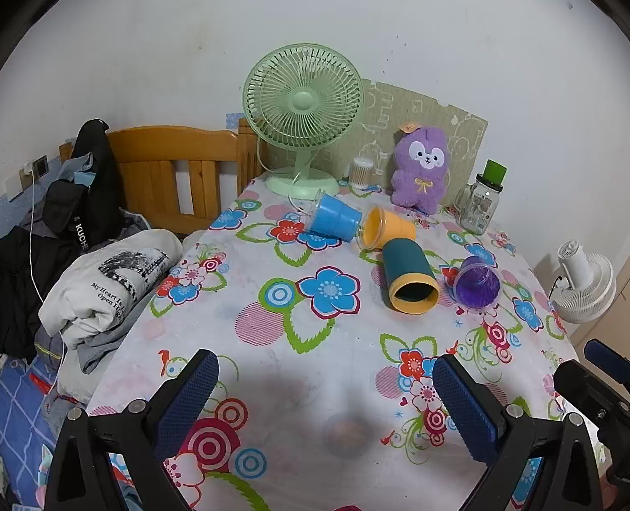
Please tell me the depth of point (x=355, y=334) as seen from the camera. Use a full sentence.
The z-distance from the camera to point (x=355, y=334) is 28.5 cm.

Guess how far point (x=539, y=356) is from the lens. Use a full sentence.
The camera is separated from point (x=539, y=356) by 26.8 cm.

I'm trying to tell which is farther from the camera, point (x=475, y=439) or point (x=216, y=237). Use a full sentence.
For point (x=475, y=439) versus point (x=216, y=237), the deeper object is point (x=216, y=237).

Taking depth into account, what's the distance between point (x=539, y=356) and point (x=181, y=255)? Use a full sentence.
As the crow flies, point (x=539, y=356) to point (x=181, y=255) is 79.6 cm.

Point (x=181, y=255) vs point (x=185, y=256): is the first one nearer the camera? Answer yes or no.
no

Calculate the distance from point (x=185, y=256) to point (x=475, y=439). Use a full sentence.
Going straight from point (x=185, y=256) to point (x=475, y=439) covers 39.3 cm.

